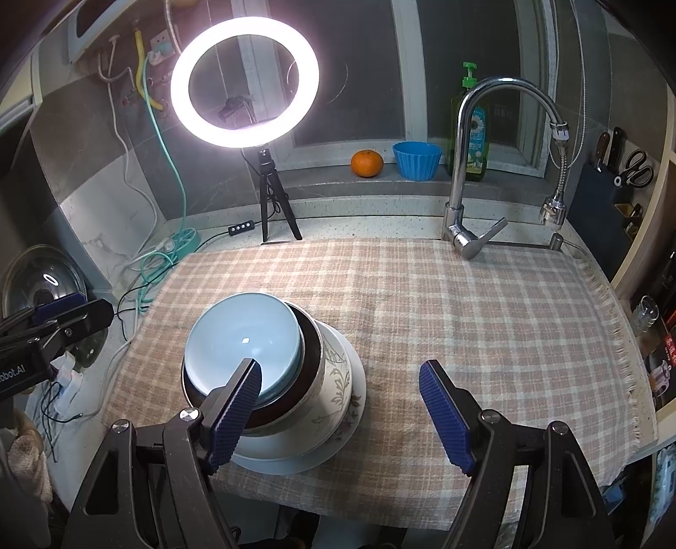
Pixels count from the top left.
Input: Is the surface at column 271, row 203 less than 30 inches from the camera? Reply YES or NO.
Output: YES
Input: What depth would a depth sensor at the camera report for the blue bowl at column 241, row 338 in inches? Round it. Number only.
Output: 9
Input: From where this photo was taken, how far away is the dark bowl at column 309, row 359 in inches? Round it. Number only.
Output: 8
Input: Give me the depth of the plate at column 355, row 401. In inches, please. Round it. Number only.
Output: 10
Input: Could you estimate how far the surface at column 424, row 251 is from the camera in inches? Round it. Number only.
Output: 17
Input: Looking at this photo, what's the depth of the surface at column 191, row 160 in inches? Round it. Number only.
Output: 21
